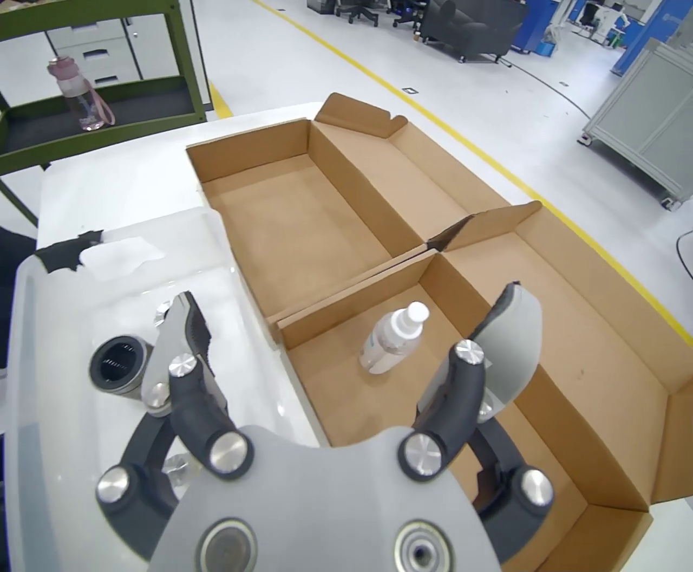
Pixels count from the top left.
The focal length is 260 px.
how much further is the surface at (594, 32) than the surface at (395, 33) from the cam
(A) 44.9 in (B) 136.6 in (C) 78.3 in
(A) 44.9 in
How far does the white bottle at (392, 338) sit from the surface at (594, 32)?
(A) 1376.5 in (B) 2936.7 in (C) 302.4 in (D) 645.2 in
(C) 302.4 in
Could you check if the surface at (209, 28) is closer to the camera than 60 in?
(A) No (B) Yes
(A) No
How far does the camera sit from the surface at (567, 467)?
(A) 9.8 in (B) 21.6 in
(A) 9.8 in
Does the white bottle at (392, 338) appear closer to the camera than the surface at (282, 327) in this picture?
(A) Yes (B) No
(A) Yes
Let me know how far beyond the surface at (397, 368) the surface at (412, 157) sits along the viewing direction.
(A) 13.1 in (B) 9.1 in
(B) 9.1 in
How far would I have to move to get from the surface at (567, 467) to the surface at (397, 368) in a straight line?
(A) 8.1 in (B) 2.8 in (C) 13.8 in (D) 4.8 in
(A) 8.1 in
